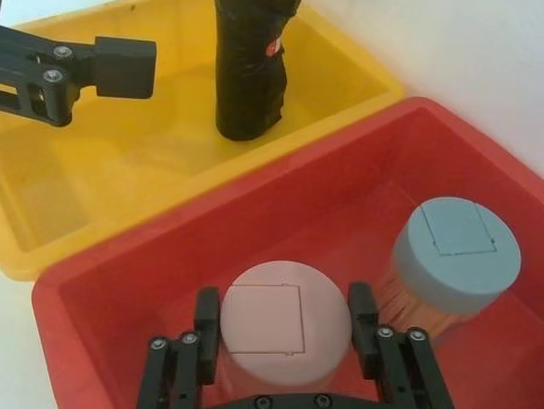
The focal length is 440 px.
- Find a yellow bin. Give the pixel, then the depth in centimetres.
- <72, 194>, 28.1 centimetres
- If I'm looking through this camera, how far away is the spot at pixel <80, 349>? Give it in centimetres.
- 16.3 centimetres
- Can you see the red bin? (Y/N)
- Y
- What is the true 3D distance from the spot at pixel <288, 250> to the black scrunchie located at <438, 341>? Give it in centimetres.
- I can't see the black scrunchie here.
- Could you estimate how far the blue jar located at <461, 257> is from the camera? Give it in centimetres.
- 18.0 centimetres
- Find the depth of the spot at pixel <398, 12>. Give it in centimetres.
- 28.7 centimetres
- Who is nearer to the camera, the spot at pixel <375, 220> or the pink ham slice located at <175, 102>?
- I can't find the pink ham slice in this picture.
